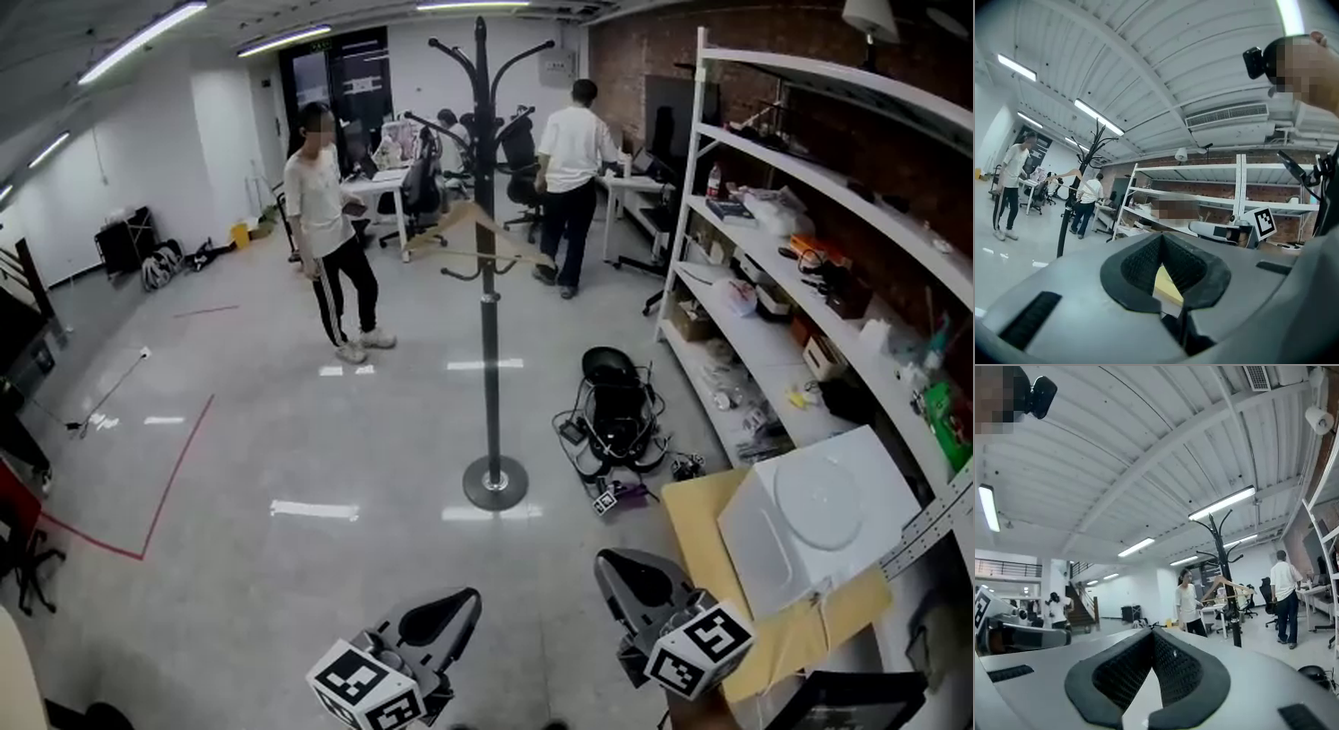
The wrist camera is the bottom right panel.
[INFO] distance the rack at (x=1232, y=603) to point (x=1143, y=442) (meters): 1.85
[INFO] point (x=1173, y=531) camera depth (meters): 3.62
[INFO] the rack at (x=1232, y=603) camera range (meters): 0.76
